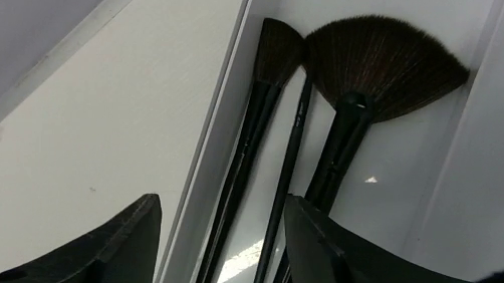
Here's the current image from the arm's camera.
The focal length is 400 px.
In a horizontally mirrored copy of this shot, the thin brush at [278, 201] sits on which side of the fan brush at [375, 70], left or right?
right
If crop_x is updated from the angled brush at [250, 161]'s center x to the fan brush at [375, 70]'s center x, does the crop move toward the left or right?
right
